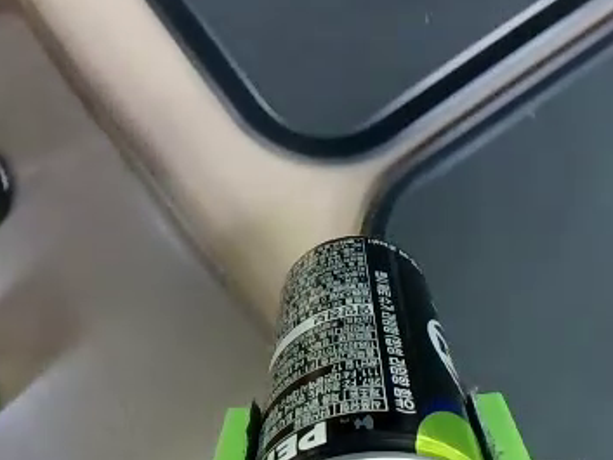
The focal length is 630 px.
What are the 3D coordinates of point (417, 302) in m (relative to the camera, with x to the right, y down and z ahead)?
(0.028, 0.019, 0.158)

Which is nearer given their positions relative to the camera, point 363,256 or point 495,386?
point 363,256

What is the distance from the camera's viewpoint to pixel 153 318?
350mm

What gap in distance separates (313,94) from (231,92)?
41mm

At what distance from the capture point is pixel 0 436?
38.2 centimetres

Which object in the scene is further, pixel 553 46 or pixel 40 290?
pixel 40 290

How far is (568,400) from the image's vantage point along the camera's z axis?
0.353 metres

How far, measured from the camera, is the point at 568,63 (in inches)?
11.93

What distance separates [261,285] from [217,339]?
0.041 m

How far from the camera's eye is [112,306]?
0.349 meters

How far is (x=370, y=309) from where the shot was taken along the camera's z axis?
0.493 ft

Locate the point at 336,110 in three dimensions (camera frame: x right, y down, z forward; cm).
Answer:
(1.5, -6.1, 31.5)

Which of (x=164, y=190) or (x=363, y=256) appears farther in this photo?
(x=164, y=190)

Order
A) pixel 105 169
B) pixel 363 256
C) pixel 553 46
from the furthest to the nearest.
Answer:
pixel 105 169 > pixel 553 46 > pixel 363 256

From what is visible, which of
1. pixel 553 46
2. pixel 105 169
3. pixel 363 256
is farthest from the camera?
pixel 105 169

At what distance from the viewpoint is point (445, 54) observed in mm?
305

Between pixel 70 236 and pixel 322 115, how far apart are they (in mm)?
156

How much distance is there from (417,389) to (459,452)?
0.018 metres

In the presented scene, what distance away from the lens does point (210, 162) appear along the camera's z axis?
0.327m

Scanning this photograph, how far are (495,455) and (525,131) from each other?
0.233m

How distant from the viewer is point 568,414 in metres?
0.356

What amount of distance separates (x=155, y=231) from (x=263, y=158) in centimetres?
7.1

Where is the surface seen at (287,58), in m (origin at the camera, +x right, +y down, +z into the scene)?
(-0.010, -0.087, 0.310)
